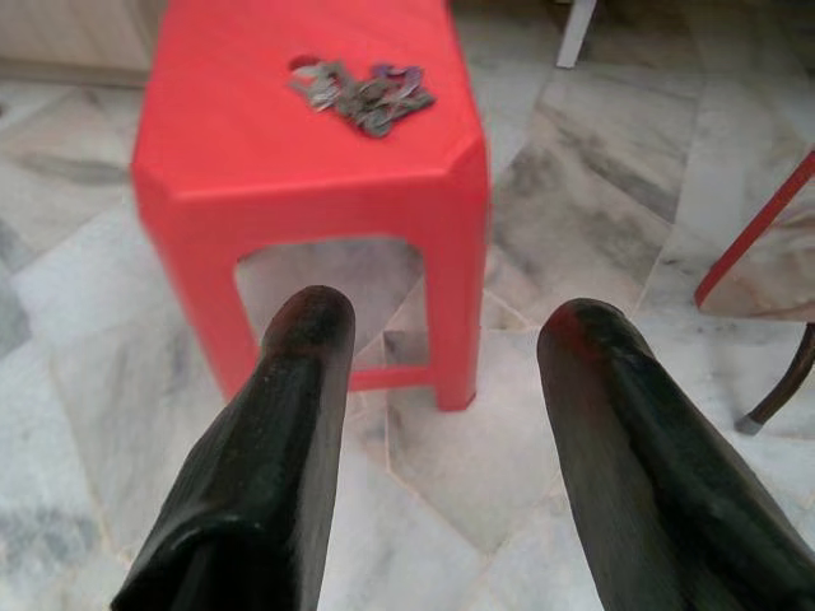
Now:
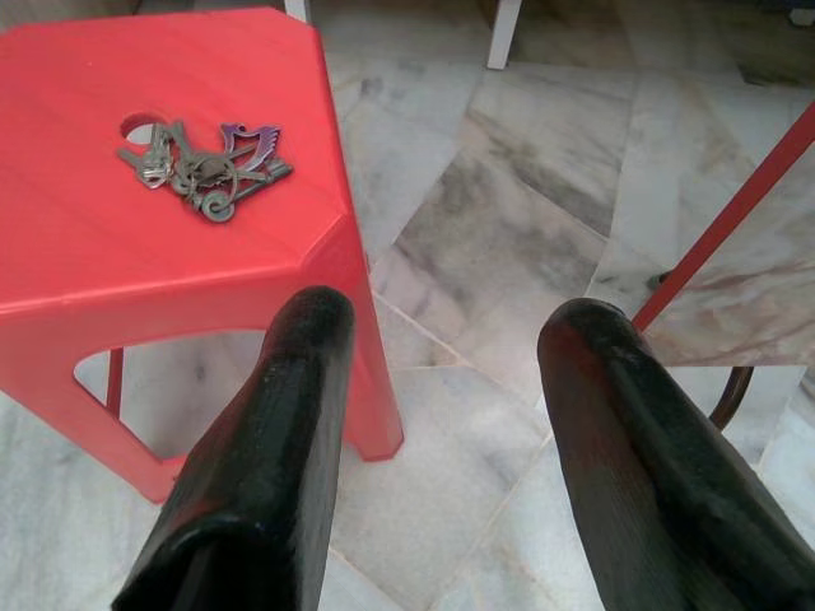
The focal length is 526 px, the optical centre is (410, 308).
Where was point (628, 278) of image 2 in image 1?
[692, 261]
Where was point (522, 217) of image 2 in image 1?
[589, 201]
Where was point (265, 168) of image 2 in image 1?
[414, 97]
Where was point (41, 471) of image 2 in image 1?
[150, 400]
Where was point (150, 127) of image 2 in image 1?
[315, 66]
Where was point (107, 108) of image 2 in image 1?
[277, 51]
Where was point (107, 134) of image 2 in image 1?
[277, 69]
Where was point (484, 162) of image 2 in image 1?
[553, 150]
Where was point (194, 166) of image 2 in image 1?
[360, 89]
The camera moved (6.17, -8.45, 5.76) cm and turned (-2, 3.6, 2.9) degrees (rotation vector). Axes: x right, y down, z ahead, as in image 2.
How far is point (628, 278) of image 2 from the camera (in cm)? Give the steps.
In image 1: (692, 261)
Lens distortion: small
Corrected for the turn = (692, 261) rotated by (2, -3.6, -2.9) degrees = (649, 231)
Shift in y = 231 - 278 = -47 px
Pixels from centre = 231 - 308 = -77 px
Depth = (focal length × move down - pixels from centre × move ahead) / shift = (526 × (-8.45) - (-77) × 5.76) / (-47) = (-4444.7 - (-443.52)) / (-47) = -4001.18 / (-47) = 85.1 cm
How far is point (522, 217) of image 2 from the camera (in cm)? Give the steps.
In image 1: (589, 201)
Lens distortion: small
Corrected for the turn = (589, 201) rotated by (2, -3.6, -2.9) degrees = (548, 176)
Shift in y = 176 - 217 = -41 px
Pixels from centre = 176 - 308 = -132 px
Depth = (focal length × move down - pixels from centre × move ahead) / shift = (526 × (-8.45) - (-132) × 5.76) / (-41) = (-4444.7 - (-760.32)) / (-41) = -3684.38 / (-41) = 89.9 cm
